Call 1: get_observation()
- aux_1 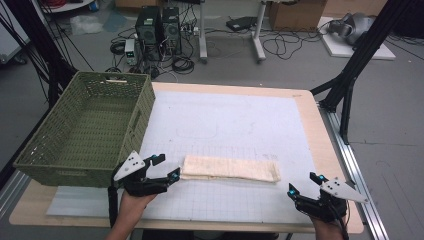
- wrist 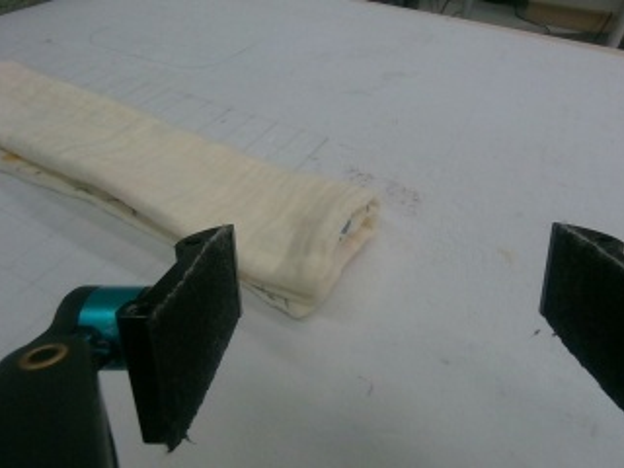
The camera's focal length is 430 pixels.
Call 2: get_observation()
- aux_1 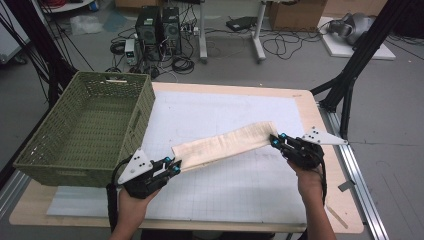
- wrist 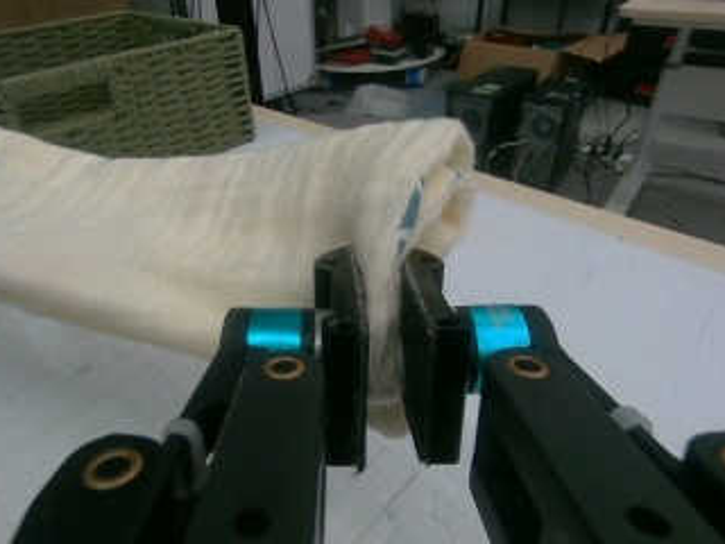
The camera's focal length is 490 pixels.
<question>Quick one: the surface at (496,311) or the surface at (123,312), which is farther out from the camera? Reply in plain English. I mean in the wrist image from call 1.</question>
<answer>I'd go with the surface at (496,311).</answer>
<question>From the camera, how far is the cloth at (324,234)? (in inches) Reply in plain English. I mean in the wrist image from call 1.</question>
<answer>It's roughly 7.0 inches from the lens.</answer>
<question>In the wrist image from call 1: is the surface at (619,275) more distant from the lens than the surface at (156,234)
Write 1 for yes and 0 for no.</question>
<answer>0</answer>
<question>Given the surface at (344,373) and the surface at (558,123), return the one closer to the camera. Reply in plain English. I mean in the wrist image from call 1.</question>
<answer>The surface at (344,373) sits closer.</answer>
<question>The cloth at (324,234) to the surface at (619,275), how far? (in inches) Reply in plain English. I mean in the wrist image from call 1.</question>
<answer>About 4.5 inches.</answer>
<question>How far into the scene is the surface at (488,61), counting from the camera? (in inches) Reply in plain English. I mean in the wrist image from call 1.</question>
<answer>The surface at (488,61) sits about 14.2 inches away.</answer>
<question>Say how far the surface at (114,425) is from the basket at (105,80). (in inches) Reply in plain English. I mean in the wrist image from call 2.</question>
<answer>About 12.4 inches.</answer>
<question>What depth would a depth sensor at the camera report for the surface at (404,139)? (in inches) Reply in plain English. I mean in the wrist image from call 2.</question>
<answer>Depth: 4.3 inches.</answer>
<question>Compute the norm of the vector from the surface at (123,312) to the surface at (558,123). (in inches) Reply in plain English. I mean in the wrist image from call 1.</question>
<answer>12.3 inches or so.</answer>
